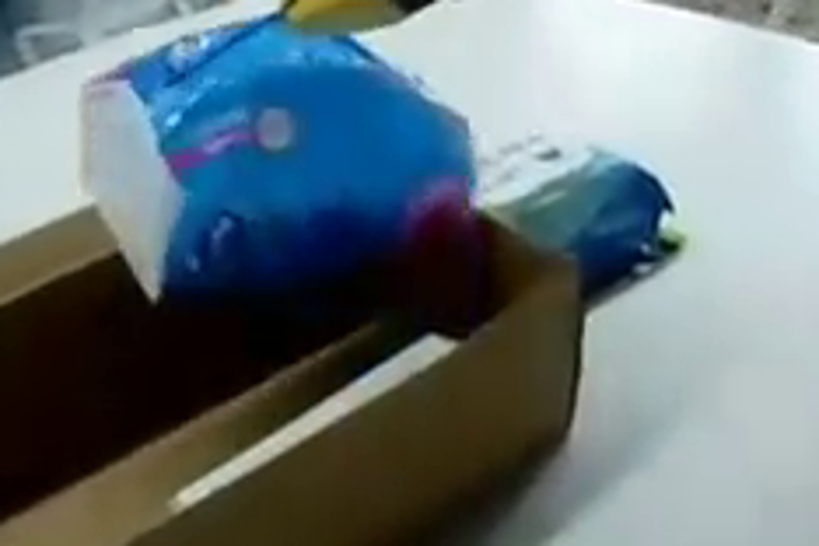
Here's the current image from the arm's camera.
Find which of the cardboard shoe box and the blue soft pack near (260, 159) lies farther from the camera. The cardboard shoe box
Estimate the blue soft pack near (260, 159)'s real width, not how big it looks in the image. Approximately 10.0 centimeters
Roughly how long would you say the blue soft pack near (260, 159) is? Approximately 15.0 centimeters
